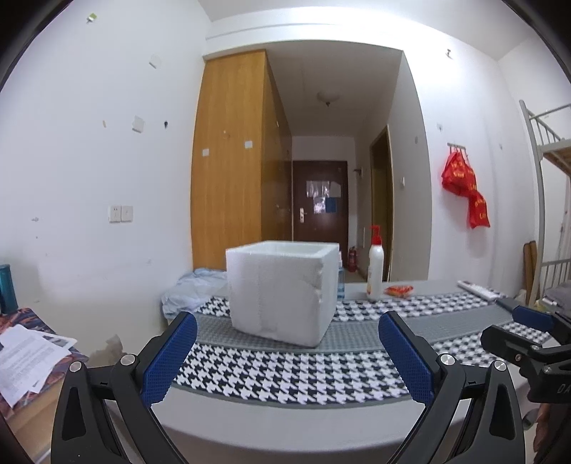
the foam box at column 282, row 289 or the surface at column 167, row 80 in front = foam box at column 282, row 289
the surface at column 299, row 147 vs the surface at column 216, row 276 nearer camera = surface at column 216, row 276
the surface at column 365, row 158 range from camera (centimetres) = 312
